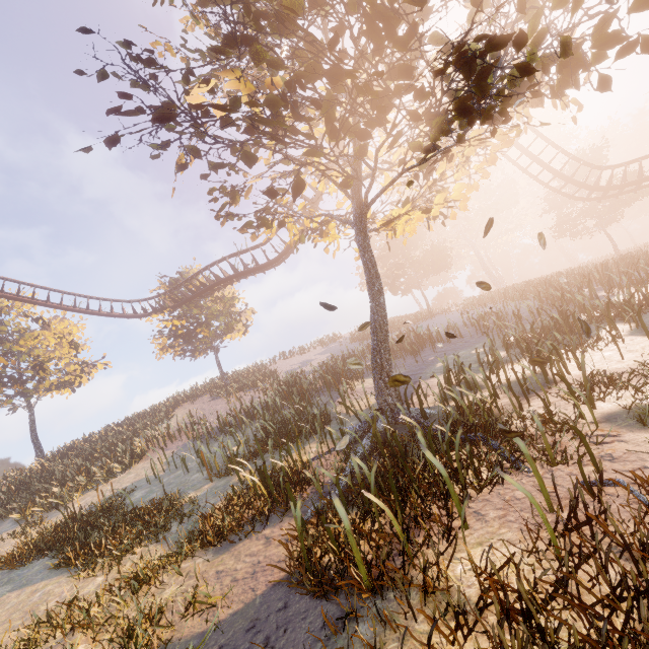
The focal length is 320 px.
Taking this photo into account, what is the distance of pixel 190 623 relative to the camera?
4266mm

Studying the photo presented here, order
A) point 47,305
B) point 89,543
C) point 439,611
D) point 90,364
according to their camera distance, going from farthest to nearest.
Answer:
point 90,364, point 47,305, point 89,543, point 439,611

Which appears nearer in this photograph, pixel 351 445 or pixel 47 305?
pixel 351 445

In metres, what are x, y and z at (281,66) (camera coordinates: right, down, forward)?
(-0.74, -4.41, 5.54)

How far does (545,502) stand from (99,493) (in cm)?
1645

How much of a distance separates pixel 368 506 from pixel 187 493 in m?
7.27

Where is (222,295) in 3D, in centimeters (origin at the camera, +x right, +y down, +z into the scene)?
(-979, -278, 3117)

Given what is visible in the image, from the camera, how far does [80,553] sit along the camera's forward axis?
24.1ft

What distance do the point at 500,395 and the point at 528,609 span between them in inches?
249

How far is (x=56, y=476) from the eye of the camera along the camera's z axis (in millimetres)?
18312

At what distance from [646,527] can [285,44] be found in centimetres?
784

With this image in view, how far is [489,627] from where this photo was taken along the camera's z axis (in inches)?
111

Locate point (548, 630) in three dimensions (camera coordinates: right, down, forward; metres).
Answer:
(1.80, 2.47, 2.62)

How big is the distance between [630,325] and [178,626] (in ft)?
41.1

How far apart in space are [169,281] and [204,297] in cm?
599

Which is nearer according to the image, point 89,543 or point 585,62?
point 585,62

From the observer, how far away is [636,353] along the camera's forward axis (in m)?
7.76

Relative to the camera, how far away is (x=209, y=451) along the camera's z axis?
12.7 meters

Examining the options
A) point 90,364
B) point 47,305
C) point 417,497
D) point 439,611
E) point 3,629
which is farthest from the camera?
point 90,364

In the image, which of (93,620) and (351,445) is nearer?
(93,620)

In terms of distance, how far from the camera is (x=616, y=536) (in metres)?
3.05

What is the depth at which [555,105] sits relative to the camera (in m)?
7.78

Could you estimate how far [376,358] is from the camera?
28.3 ft
